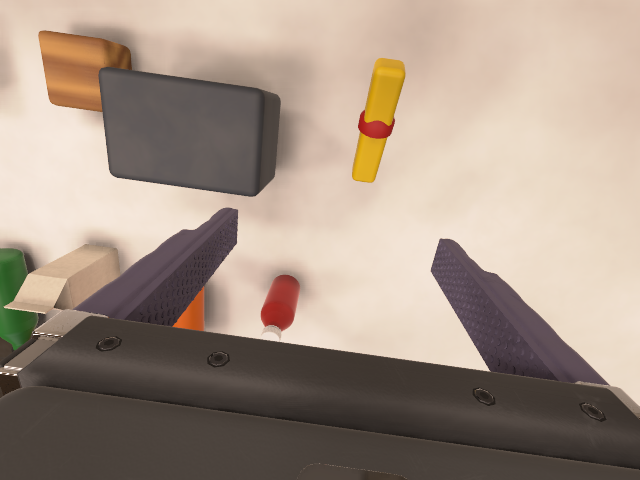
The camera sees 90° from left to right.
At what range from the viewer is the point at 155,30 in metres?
0.45

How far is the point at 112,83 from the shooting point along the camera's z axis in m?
0.34

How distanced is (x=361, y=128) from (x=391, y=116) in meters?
0.03

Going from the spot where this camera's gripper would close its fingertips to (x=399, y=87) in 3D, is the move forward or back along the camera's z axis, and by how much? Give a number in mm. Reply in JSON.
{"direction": "forward", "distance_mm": 77}

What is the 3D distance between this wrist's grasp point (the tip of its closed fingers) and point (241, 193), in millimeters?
205

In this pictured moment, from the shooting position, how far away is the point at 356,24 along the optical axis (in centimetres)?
43.4

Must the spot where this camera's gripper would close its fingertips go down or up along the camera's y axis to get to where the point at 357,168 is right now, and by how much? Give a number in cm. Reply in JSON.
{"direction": "up", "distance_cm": 8.1}

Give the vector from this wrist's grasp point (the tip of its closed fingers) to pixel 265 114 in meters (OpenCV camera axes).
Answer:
(-0.071, -0.140, 0.147)

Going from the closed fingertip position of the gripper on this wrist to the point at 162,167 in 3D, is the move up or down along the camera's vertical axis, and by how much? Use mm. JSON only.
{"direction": "up", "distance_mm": 84}

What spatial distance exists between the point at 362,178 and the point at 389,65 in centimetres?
12.2

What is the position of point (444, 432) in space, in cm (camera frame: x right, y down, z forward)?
(2.3, 3.6, 6.0)

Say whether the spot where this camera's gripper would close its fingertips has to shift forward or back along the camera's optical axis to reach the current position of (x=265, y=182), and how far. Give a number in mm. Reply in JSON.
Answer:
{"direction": "forward", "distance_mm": 202}

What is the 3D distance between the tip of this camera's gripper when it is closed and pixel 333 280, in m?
0.38

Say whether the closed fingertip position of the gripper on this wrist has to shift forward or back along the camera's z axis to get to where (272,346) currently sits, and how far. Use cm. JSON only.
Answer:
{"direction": "back", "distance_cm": 13.2}

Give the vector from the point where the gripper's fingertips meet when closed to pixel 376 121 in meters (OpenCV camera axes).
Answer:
(0.044, -0.116, 0.104)

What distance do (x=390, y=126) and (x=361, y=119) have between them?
3.0 cm

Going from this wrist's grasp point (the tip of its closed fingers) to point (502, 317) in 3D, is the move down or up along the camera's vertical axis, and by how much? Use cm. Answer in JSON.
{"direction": "down", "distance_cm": 3.0}

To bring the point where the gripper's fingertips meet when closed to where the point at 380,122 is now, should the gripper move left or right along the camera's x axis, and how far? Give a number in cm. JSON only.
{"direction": "right", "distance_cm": 4.8}

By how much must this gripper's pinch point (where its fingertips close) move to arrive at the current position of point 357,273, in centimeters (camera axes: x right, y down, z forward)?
(5.7, 6.0, 36.5)

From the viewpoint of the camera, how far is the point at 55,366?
0.205 feet
